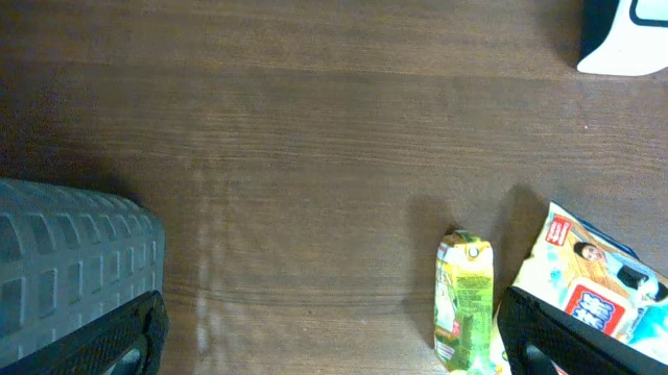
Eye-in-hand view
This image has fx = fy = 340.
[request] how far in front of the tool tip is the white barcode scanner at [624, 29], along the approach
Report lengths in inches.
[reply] The white barcode scanner at [624, 29] is 11.7 inches ahead.
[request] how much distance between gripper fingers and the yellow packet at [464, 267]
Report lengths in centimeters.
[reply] Looks like 27.3 centimeters.
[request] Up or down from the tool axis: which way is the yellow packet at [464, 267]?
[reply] For pointing at the yellow packet at [464, 267], the required vertical shift in gripper coordinates is down.
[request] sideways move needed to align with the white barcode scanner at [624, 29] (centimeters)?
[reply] Roughly 28.5 centimeters right for the white barcode scanner at [624, 29].
